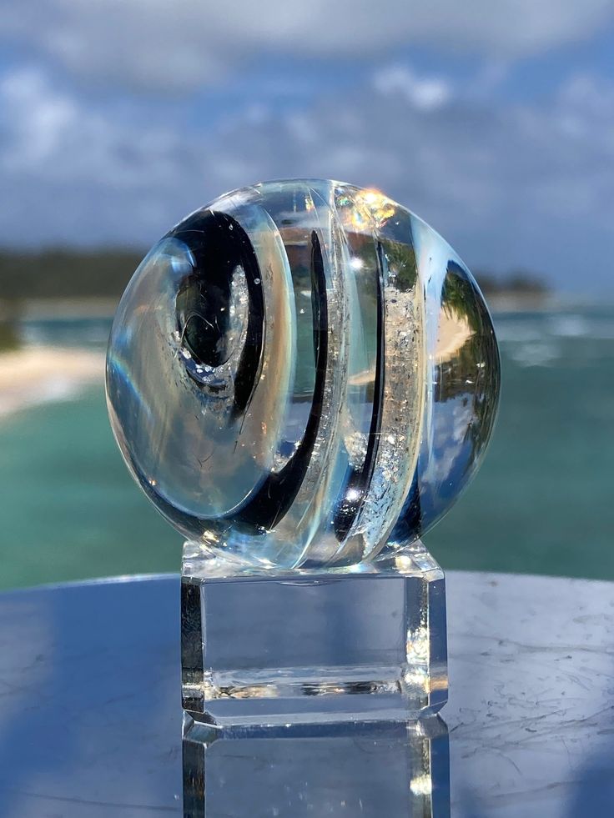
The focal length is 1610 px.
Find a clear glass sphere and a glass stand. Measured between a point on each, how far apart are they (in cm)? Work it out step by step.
Clear glass sphere: at (304, 373), depth ~ 16.5 cm
Glass stand: at (314, 640), depth ~ 17.6 cm
Difference in the image plane ~ 2.9 cm
Depth difference = 17.6 - 16.5 = 1.1 cm
Straight-line distance = sqrt(difference in the image plane**2 + depth difference**2) = sqrt(2.9**2 + 1.1**2) = 3.1 cm
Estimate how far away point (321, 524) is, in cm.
17.1
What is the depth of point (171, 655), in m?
0.194
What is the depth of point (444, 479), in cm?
17.4
